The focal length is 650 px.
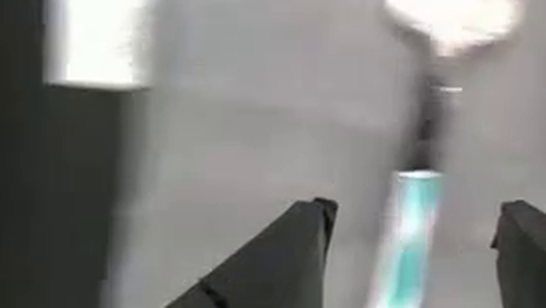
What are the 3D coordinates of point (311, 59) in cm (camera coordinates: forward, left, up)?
(15.5, -0.9, 2.3)

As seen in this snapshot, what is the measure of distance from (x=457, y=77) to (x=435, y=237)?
0.04 meters

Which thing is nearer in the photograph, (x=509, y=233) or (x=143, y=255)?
(x=509, y=233)

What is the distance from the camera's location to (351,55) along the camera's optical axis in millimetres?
153

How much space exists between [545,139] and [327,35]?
5.8 cm

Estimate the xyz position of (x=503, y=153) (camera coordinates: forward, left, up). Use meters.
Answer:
(0.152, -0.056, 0.000)

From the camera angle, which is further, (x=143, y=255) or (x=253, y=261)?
(x=143, y=255)

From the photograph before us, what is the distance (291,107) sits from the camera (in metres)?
0.16

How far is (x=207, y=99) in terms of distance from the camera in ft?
0.52

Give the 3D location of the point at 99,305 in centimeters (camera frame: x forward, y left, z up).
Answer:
(17.3, 4.3, -3.8)

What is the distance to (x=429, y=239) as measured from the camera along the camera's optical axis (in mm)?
158

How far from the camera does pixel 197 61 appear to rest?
158 mm

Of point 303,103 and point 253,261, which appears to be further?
point 303,103

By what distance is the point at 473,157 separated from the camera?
0.15 metres

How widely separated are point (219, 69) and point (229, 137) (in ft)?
0.05

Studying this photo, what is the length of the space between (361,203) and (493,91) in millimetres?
42

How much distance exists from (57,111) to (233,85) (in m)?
0.04

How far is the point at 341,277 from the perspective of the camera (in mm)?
164

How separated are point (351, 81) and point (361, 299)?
0.06m

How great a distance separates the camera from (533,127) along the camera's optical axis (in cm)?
14.9

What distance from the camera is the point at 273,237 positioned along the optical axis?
9.2 centimetres
